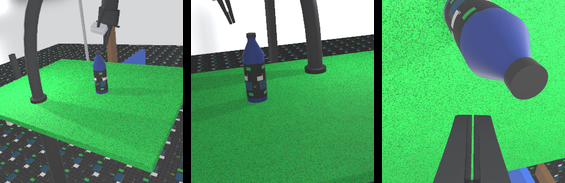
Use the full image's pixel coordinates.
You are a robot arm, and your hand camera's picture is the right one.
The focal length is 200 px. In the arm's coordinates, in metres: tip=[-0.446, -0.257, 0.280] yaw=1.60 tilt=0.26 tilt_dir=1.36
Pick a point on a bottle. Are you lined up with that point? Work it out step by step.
Bottle: pixel (495, 45)
Going straight down, the gripper lands at: (432, 10)
Gap right in the image ≈ 0.038 m
Gap up in the image ≈ 0.009 m (as if seen from straight overhead; perspective puts the point's pixel below the landing spot)
Image right, in the arm's axes = (cos(yaw), sin(yaw)) = (cos(1.60), sin(1.60)) = (-0.029, 1.000)
Image up, in the arm's axes = (-sin(yaw), cos(yaw)) = (-1.000, -0.029)
Move = gap right · image right + gap up · image up = 0.038 · (-0.029, 1.000) + 0.009 · (-1.000, -0.029) = (-0.010, 0.038) m
Goal = tip + move = (-0.446, -0.257) + (-0.010, 0.038) = (-0.456, -0.219) m
Length of the move = √((-0.010)² + 0.038²) = 0.039 m
Lined up (within 0.02 m)? 0.039 ≥ 0.02, so no
